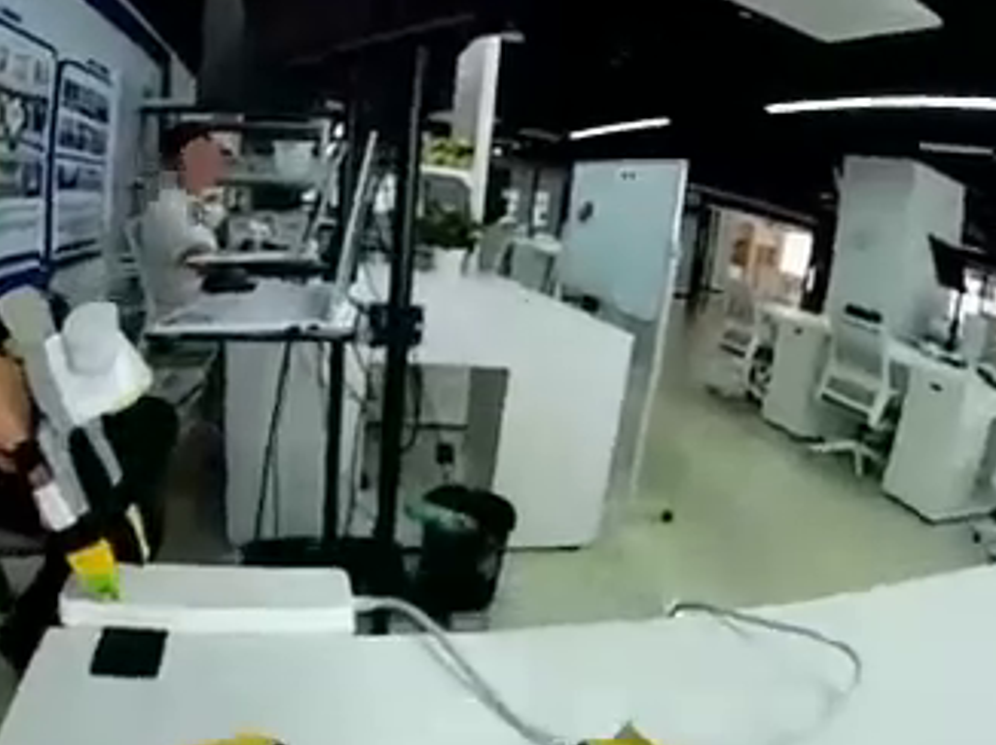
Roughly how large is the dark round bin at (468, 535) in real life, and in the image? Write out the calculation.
True size ≈ 34.0 cm
Edge pixels: (458, 611), (473, 489)
Size in pixels = sqrt((473 - 458)^2 + (611 - 489)^2) = 123 px
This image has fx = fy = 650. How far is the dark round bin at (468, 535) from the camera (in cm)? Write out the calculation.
Depth = focal length * true size / size in pixels = 650 * 34.0 / 123 = 179.7 cm
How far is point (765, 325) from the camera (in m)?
3.991
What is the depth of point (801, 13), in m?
2.351
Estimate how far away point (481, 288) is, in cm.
259.7
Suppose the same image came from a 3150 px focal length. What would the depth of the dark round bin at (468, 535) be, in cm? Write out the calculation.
Depth = focal length * true size / size in pixels = 3150 * 34.0 / 123 = 870.7 cm
